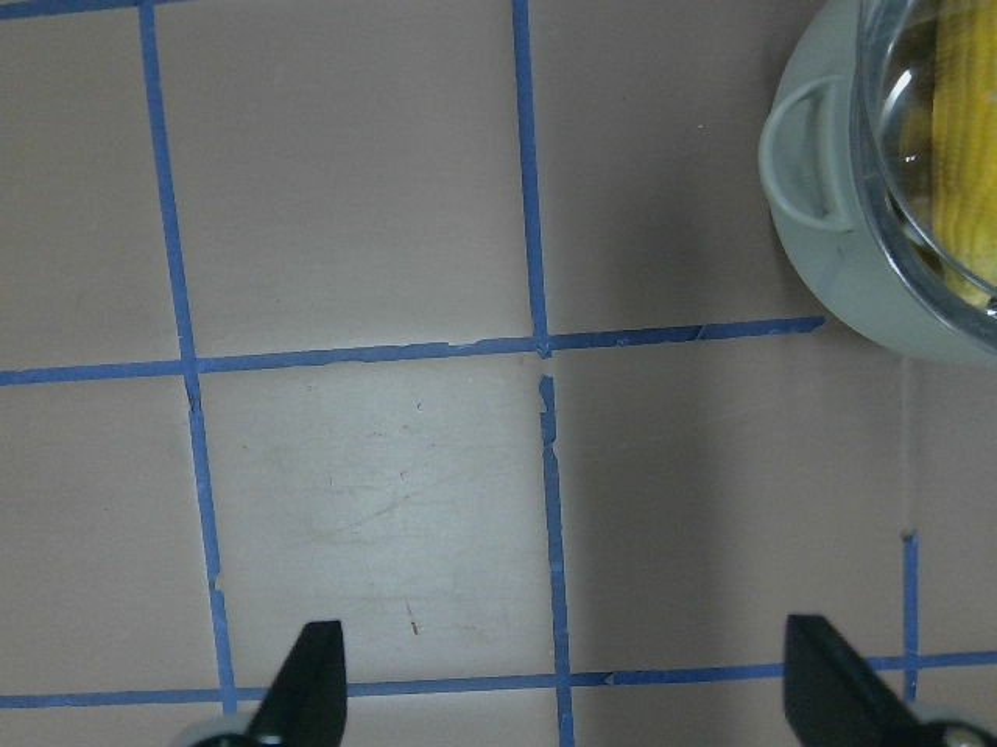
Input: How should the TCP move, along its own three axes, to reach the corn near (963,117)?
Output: 22.3 centimetres to the right / 16.6 centimetres up / 23.3 centimetres forward
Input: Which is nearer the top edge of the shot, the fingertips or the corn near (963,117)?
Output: the corn near (963,117)
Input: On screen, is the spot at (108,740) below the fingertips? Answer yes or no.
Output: yes
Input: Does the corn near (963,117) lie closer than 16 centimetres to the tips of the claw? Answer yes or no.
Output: no
